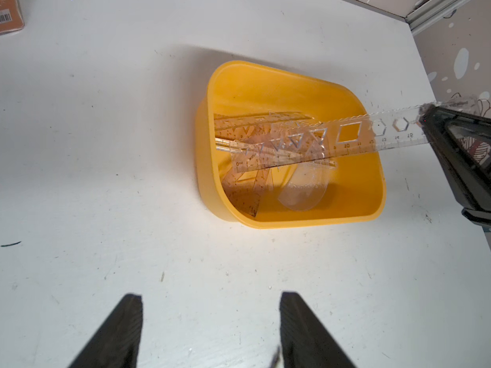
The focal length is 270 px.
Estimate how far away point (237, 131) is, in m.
0.333
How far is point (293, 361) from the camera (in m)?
0.084
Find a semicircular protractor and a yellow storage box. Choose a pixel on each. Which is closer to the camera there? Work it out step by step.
Semicircular protractor: at (303, 190), depth ≈ 35.3 cm
Yellow storage box: at (281, 75), depth ≈ 31.3 cm
Comparison: 31.3 < 35.3
Closer to the camera: yellow storage box
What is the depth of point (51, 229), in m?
0.226
